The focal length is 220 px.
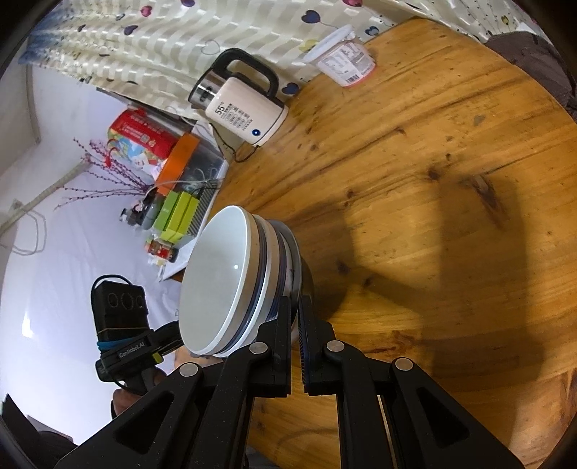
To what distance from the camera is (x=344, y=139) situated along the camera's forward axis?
262 millimetres

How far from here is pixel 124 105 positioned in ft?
1.999

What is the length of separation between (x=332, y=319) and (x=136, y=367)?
20.3 centimetres

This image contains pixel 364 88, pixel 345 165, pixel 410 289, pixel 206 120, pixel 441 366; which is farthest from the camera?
pixel 206 120

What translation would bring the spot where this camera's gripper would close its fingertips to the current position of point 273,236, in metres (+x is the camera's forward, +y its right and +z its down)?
(0.007, -0.010, -0.042)

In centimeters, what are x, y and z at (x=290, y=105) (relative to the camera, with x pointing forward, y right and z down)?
(51.0, 0.7, -37.2)

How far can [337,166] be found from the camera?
25.3 cm

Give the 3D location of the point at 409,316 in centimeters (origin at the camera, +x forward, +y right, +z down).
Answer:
(12.8, 8.2, 4.8)

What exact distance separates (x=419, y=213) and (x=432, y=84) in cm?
18.0

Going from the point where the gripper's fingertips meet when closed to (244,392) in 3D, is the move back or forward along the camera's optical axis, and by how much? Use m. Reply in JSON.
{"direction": "back", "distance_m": 0.074}

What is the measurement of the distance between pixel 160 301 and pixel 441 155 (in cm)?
143.5

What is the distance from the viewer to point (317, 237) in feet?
0.767

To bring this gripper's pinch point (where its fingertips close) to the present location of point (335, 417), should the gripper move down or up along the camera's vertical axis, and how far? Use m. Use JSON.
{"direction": "down", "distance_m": 0.097}

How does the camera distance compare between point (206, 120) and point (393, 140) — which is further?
point (206, 120)

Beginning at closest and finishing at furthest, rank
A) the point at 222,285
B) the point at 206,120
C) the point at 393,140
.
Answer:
the point at 222,285, the point at 393,140, the point at 206,120

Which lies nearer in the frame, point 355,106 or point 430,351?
point 430,351

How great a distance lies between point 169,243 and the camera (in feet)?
2.992

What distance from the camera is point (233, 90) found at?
0.417 metres

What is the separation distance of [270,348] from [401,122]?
0.246 meters

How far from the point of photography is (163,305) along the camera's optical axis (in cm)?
117.5

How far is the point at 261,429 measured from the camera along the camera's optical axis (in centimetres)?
17.6

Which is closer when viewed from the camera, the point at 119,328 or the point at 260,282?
the point at 260,282

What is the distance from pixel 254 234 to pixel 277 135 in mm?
426

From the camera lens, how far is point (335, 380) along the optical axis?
6.5 centimetres

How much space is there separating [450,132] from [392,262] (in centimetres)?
13.3

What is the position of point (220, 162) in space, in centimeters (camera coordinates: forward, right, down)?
(87.9, -28.9, -35.5)

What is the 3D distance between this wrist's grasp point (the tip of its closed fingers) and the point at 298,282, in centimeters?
1.5
